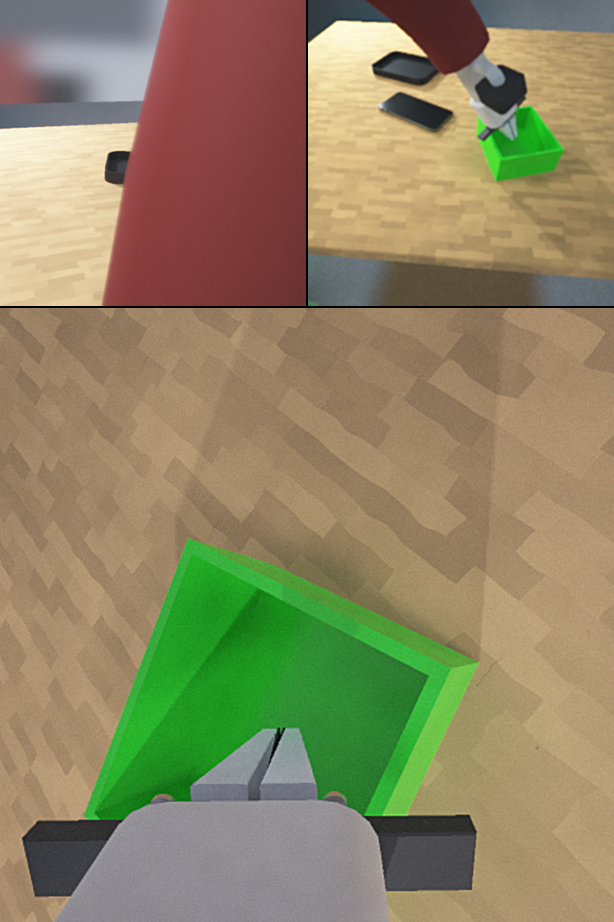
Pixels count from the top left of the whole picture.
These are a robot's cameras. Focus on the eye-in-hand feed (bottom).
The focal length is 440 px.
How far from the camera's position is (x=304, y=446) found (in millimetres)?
204

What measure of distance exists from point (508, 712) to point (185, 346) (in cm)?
25.0

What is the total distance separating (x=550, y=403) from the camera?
153mm

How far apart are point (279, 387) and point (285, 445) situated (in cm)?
3.1

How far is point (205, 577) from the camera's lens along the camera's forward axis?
0.568 ft

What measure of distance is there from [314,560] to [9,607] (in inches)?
9.34

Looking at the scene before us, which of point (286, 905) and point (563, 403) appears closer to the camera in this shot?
point (286, 905)

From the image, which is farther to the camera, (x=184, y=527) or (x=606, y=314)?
(x=184, y=527)

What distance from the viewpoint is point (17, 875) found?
0.289m

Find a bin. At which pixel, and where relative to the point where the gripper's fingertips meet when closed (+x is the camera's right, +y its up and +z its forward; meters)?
(274, 678), offset (-0.007, 0.010, 0.059)

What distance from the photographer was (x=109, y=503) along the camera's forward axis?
27.0cm

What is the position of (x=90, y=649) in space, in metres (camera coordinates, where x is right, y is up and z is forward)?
(-0.128, -0.020, 0.270)

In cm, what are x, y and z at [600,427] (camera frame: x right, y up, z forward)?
(10.2, 6.5, 14.4)

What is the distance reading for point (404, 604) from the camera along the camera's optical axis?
6.89 inches

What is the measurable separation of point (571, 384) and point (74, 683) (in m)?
0.293

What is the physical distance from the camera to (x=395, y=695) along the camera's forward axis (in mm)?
171

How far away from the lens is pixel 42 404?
0.312 meters

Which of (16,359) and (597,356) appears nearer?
(597,356)
